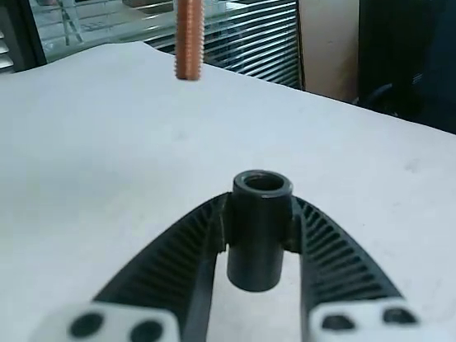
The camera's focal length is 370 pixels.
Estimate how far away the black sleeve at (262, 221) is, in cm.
12.9
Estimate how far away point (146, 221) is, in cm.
30.1
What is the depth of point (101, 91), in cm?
52.6
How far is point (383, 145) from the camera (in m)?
0.402
